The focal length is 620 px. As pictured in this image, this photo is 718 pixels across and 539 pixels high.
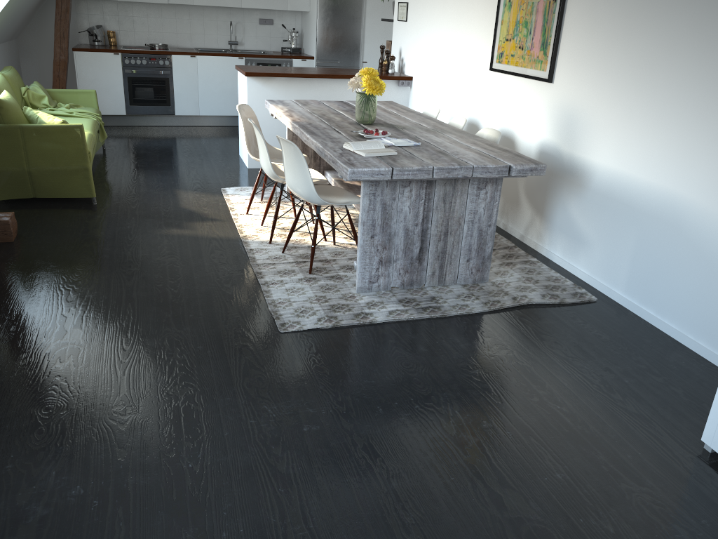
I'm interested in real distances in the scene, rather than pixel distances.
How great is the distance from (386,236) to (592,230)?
4.38 ft

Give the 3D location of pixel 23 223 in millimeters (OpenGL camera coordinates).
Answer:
(-2340, 320, -4337)

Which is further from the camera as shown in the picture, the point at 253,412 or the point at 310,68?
the point at 310,68

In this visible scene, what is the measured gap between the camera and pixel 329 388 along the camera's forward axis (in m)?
2.65

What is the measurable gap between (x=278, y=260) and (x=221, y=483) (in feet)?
6.65

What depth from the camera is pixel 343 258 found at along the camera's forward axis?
4.04 meters

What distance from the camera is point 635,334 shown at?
129 inches

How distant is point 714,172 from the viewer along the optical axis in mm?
2963

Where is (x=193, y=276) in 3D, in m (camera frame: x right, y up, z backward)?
(-0.97, -0.04, -3.65)

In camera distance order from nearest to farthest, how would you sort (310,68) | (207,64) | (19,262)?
(19,262)
(310,68)
(207,64)

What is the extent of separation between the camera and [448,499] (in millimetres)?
2081

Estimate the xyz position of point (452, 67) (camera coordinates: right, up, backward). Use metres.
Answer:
(0.82, 1.76, -5.44)

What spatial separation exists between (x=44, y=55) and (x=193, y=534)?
25.5ft

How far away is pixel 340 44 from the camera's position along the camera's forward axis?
8182 mm

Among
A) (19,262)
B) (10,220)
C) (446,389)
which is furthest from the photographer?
(10,220)

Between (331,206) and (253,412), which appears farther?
(331,206)

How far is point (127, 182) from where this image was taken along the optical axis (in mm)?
5458

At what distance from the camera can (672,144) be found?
3.20 metres

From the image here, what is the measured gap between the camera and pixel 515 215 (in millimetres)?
4648

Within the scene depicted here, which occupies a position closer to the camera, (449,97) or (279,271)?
(279,271)

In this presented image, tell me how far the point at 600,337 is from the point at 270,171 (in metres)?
2.24

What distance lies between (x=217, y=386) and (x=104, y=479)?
635mm

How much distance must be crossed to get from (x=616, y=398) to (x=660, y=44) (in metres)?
1.86
